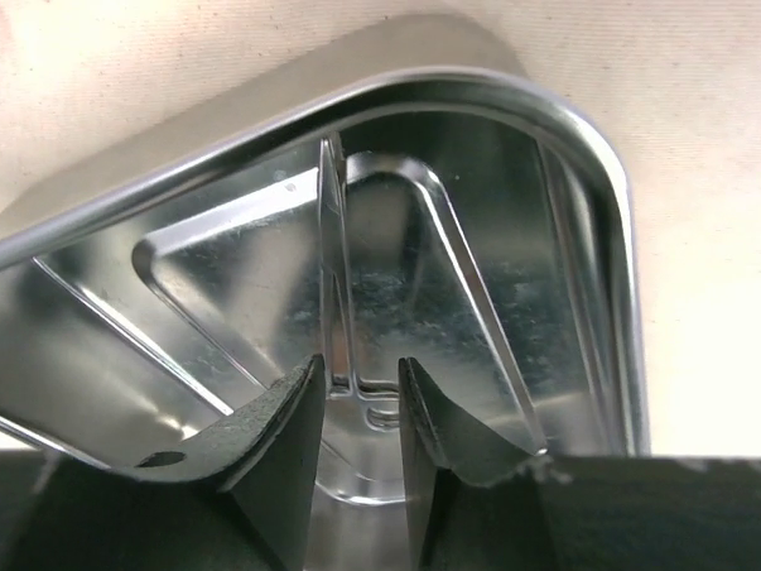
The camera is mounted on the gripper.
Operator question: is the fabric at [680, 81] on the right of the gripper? yes
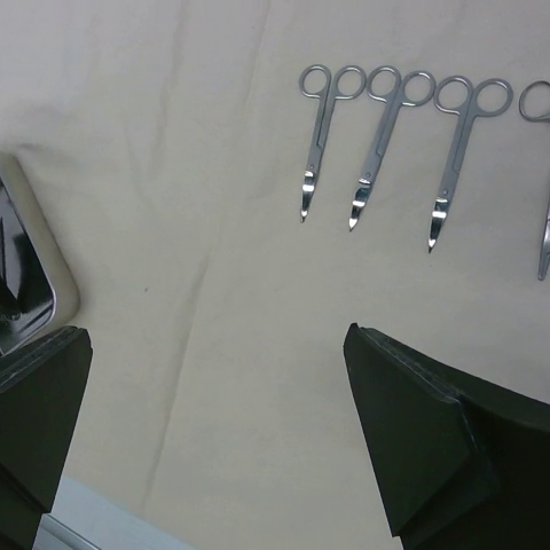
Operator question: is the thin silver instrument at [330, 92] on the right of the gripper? yes
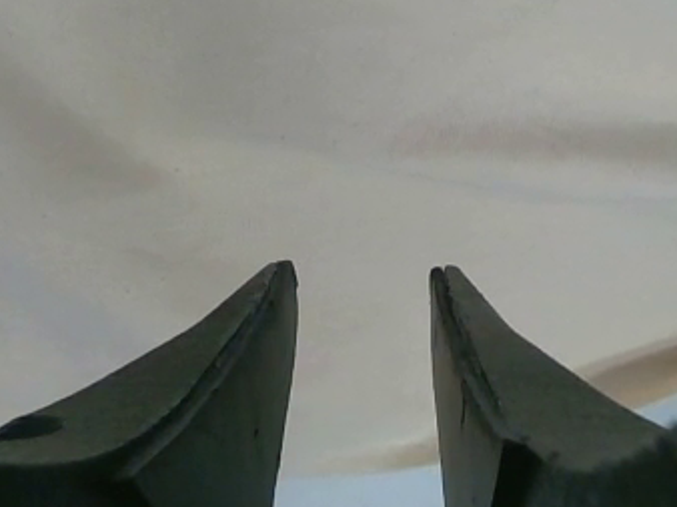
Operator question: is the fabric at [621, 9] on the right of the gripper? yes
